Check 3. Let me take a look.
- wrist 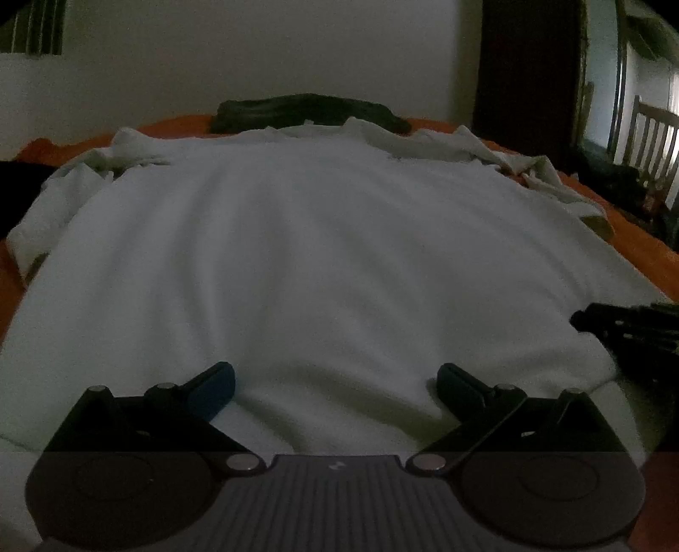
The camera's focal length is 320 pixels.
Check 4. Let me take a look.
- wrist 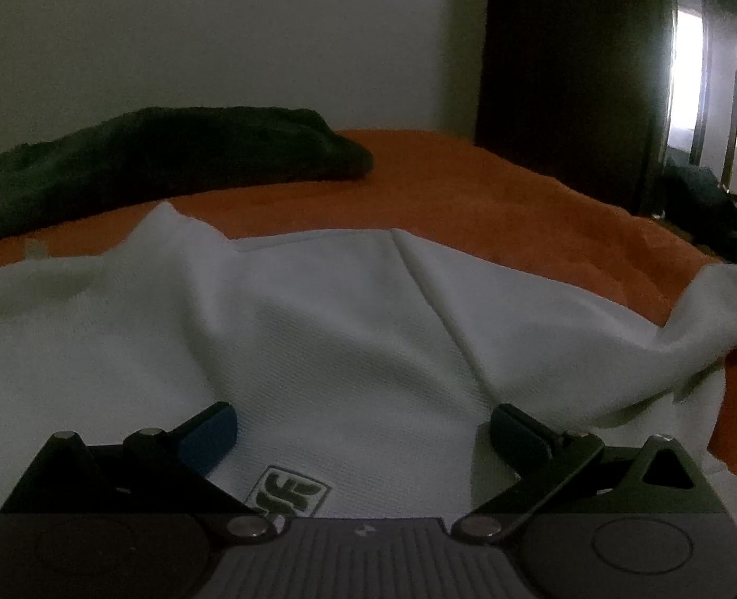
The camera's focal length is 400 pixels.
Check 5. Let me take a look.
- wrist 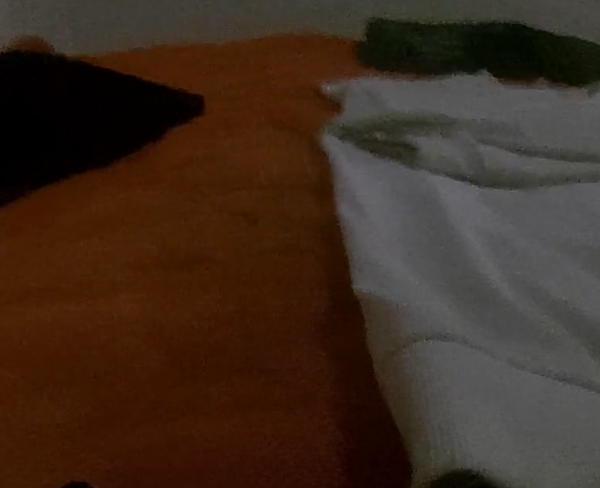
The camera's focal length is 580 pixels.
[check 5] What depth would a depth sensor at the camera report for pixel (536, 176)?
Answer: Maybe 40.1cm.
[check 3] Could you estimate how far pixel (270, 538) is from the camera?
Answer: About 4.0cm.
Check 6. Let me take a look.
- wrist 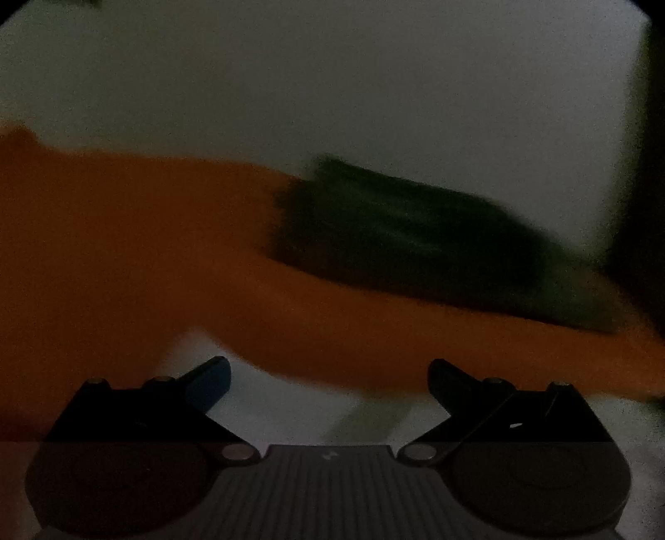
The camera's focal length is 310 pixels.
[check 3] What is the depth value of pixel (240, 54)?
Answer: I'd say 85.4cm.
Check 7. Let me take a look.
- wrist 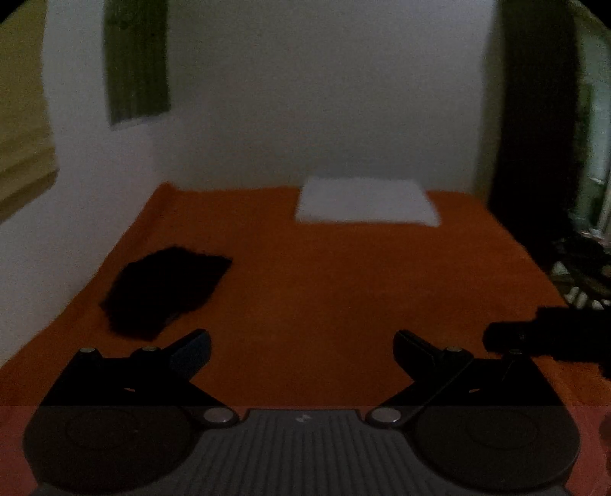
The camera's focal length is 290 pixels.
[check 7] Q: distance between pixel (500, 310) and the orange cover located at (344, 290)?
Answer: Around 47.9cm, point to point.
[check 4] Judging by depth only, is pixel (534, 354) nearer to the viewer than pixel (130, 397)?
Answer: Nope.
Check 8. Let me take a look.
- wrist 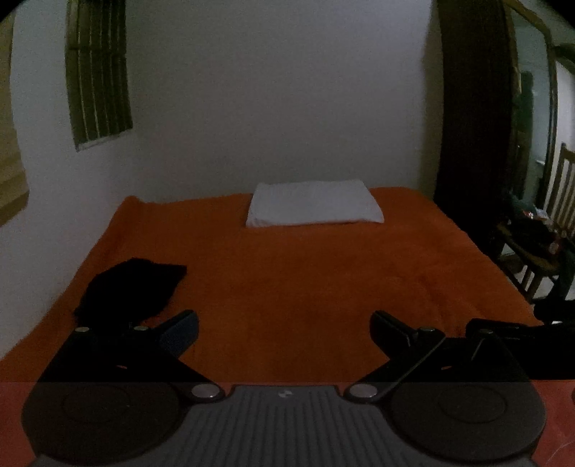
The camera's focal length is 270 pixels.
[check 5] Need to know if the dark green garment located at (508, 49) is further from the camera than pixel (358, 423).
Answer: Yep.
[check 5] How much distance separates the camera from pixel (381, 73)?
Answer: Around 82.2cm.
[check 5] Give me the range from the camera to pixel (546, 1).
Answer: I'd estimate 121.8cm.
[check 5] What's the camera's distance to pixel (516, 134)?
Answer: That's 46.1cm.
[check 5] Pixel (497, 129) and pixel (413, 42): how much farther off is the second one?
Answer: Something like 42.9cm.
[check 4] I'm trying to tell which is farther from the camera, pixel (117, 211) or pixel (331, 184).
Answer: Pixel (331, 184) is further.
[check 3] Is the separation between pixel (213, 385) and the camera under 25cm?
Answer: Yep.
